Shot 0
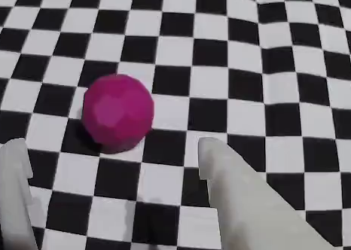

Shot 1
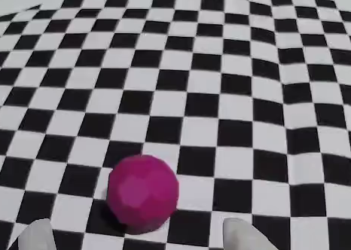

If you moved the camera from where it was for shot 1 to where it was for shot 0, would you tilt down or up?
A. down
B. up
A. down
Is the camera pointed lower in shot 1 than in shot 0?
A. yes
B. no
B. no
